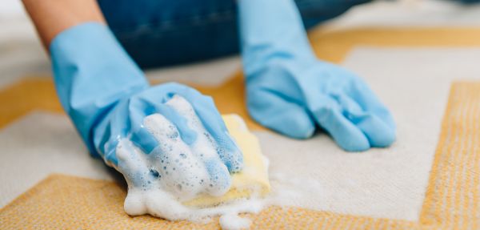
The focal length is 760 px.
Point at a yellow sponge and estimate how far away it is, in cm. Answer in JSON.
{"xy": [249, 171], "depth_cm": 75.5}
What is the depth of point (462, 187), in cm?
73.3
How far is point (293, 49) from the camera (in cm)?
98.6
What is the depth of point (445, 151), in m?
0.801
